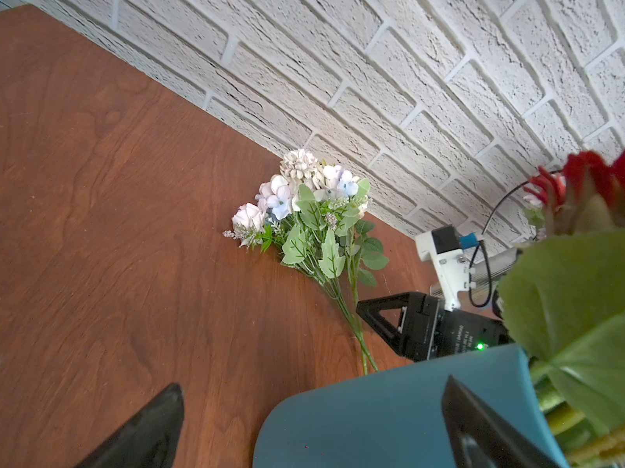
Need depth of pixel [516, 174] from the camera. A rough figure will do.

around 22 inches

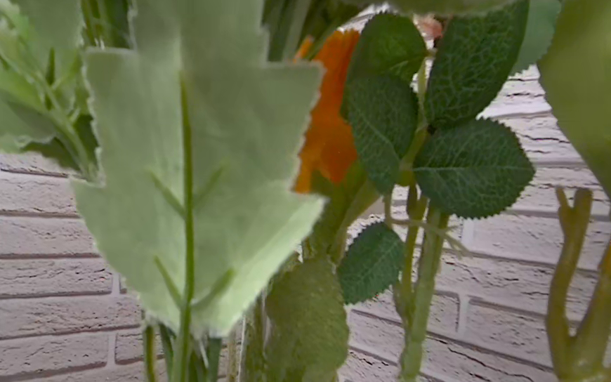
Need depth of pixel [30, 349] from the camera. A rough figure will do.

around 20 inches

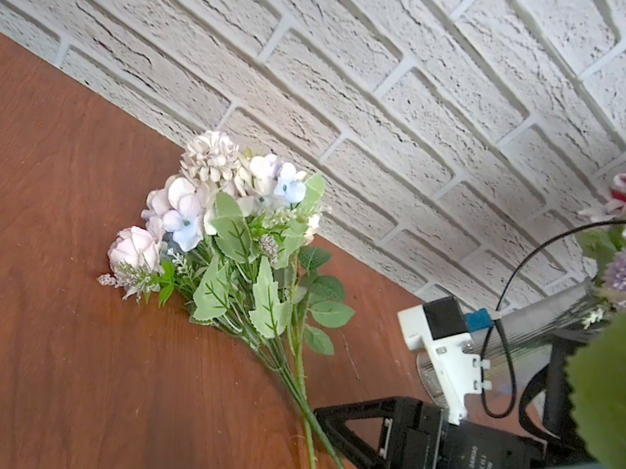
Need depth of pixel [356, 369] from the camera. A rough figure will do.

around 18 inches

